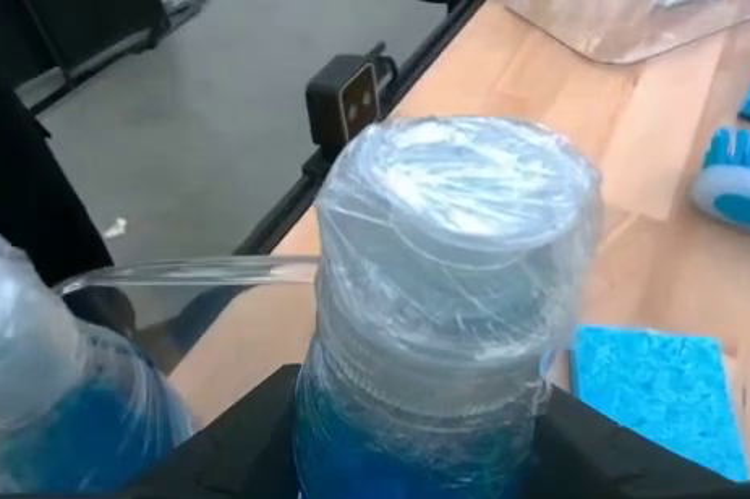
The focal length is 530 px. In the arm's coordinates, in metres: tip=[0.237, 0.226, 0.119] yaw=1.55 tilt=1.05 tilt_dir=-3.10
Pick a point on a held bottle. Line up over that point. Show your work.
Held bottle: pixel (433, 339)
Going straight down, the gripper lands at: (394, 383)
Gap right in the picture ≈ 0.005 m
Gap up in the picture ≈ -0.014 m (as if seen from straight overhead; perspective puts the point's pixel above the landing spot)
Picture right, in the arm's axes = (cos(yaw), sin(yaw)) = (cos(1.55), sin(1.55)) = (0.021, 1.000)
Picture up, in the arm's axes = (-sin(yaw), cos(yaw)) = (-1.000, 0.021)
Move = gap right · picture right + gap up · picture up = 0.005 · (0.021, 1.000) + (-0.014) · (-1.000, 0.021) = (0.014, 0.005) m
Target = tip + move = (0.237, 0.226) + (0.014, 0.005) = (0.251, 0.231) m
Distance to move = √(0.014² + 0.005²) = 0.015 m
Already lined up (within 0.02 m)? 0.015 < 0.02, so yes
